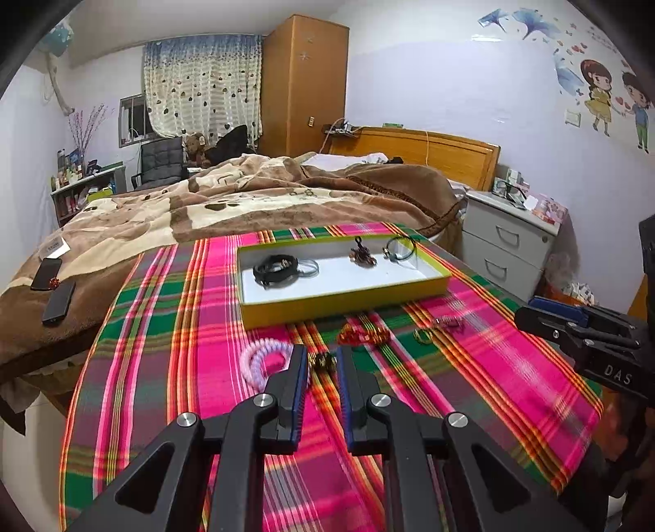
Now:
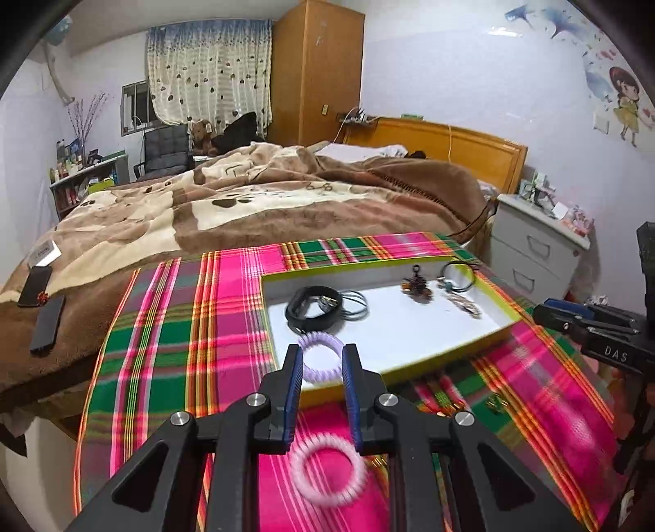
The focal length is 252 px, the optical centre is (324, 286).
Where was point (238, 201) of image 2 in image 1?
[227, 205]
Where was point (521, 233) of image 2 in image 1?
[490, 225]
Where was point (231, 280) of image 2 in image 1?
[217, 255]
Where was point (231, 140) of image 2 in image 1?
[223, 152]
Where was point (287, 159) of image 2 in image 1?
[274, 169]
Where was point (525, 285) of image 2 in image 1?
[497, 274]
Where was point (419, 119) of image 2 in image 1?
[399, 127]
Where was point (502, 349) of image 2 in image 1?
[436, 300]
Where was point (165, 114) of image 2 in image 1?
[161, 127]
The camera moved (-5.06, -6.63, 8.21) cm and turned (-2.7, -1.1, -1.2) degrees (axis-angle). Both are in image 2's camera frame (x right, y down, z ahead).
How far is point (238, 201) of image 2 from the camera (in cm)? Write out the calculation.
In image 1: (227, 205)
Lens distortion: too large to triangulate
Depth ≈ 71.9 cm
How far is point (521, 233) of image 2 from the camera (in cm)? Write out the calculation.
In image 1: (490, 225)
Lens distortion: too large to triangulate
Depth ≈ 69.0 cm
